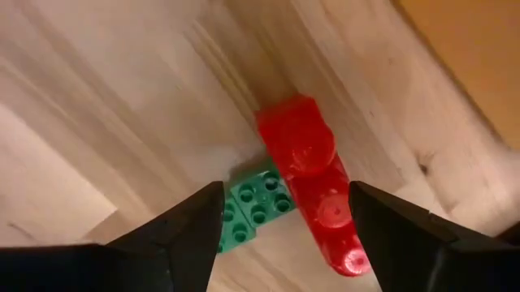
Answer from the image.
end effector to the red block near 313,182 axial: 19 mm
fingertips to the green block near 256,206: Left by 16 mm / down by 34 mm / forward by 40 mm
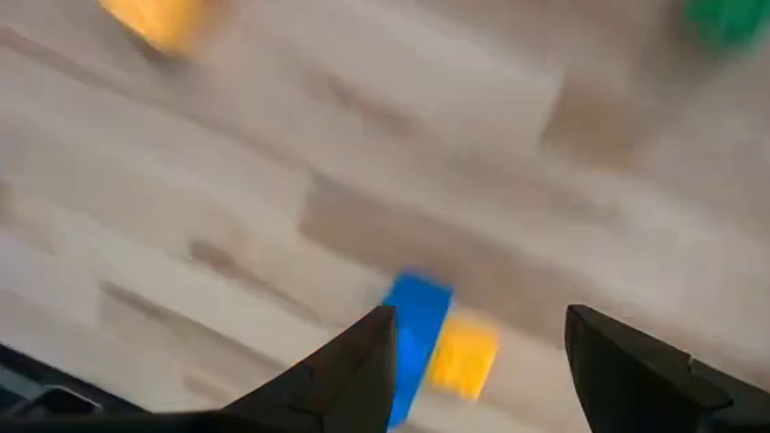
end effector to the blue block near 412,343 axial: 80 mm
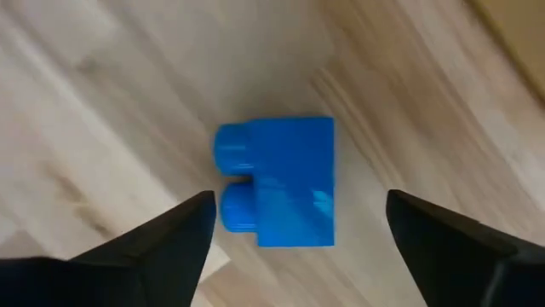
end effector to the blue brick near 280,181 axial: 23 mm
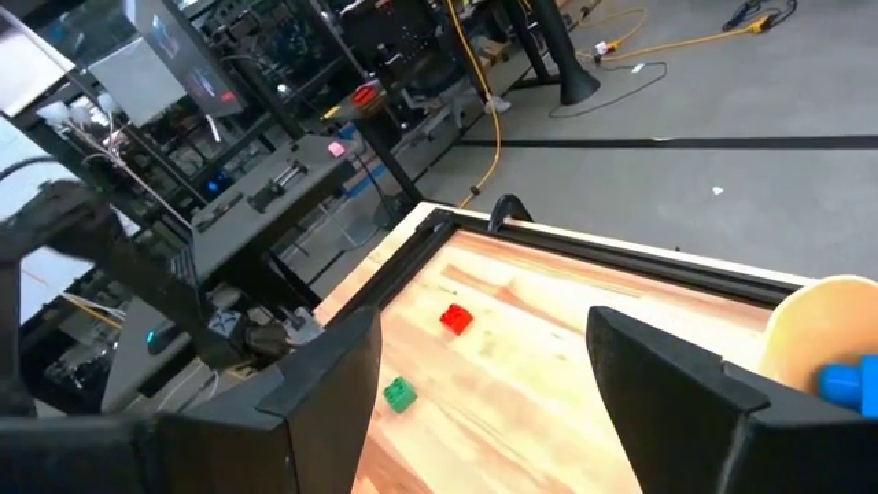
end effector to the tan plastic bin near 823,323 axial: 149 mm
